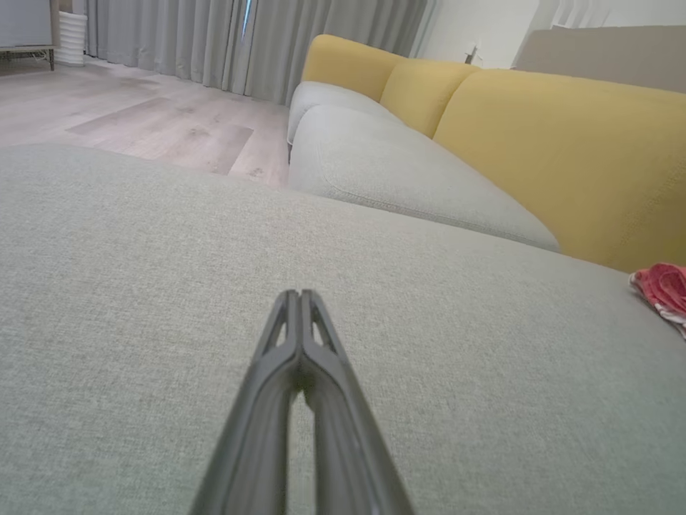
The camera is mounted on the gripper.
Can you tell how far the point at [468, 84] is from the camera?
151 centimetres
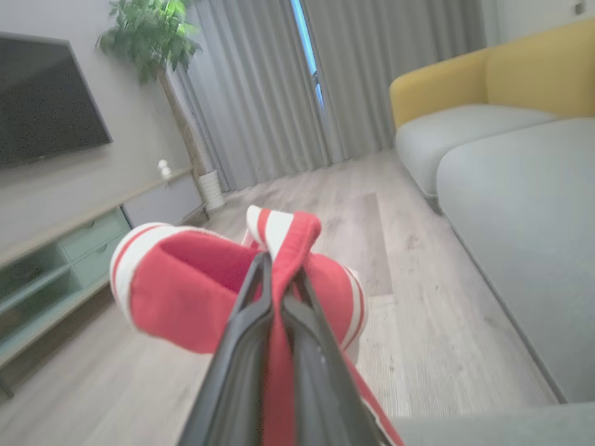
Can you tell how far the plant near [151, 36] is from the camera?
248 centimetres
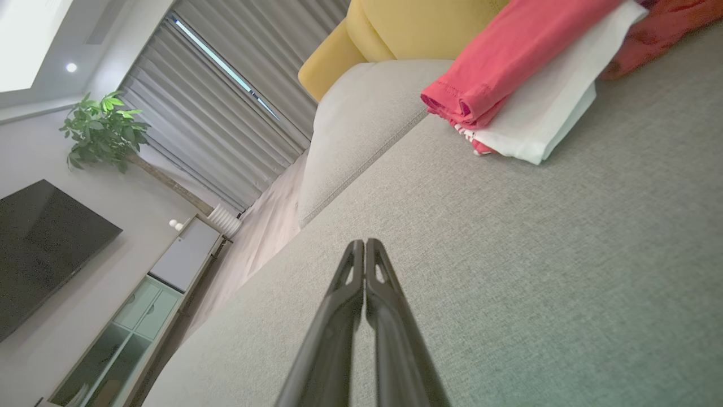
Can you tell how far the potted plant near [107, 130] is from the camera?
256 centimetres
